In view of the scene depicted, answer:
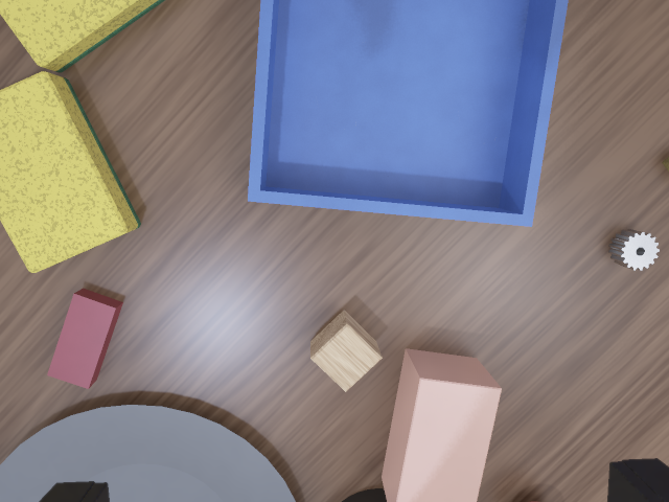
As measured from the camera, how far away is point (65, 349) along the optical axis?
37.9 centimetres

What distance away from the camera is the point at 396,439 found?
393 mm

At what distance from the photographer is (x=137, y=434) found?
1.305 ft

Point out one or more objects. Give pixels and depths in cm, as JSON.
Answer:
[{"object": "sponge", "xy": [55, 175], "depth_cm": 34.2}, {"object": "cube", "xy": [345, 350], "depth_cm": 36.8}, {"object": "tray", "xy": [405, 106], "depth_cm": 37.2}, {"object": "block", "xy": [439, 429], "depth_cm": 35.9}, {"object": "gear", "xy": [633, 249], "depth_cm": 38.4}]

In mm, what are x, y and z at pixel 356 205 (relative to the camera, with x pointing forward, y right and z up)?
(339, 14, 29)

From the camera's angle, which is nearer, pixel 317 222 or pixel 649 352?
pixel 317 222

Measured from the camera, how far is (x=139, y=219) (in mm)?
381

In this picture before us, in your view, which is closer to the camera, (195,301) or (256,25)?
(256,25)

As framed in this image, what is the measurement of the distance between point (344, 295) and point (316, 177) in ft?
0.30

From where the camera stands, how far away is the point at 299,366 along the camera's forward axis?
1.333ft

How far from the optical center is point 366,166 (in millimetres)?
379

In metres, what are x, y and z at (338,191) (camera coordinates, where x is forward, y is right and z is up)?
(0.381, 0.003, 0.043)

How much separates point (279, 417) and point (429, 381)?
0.13 metres

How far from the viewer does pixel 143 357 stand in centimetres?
39.9

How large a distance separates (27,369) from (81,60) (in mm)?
231

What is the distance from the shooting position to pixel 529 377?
41.7 centimetres

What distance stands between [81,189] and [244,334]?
152 mm
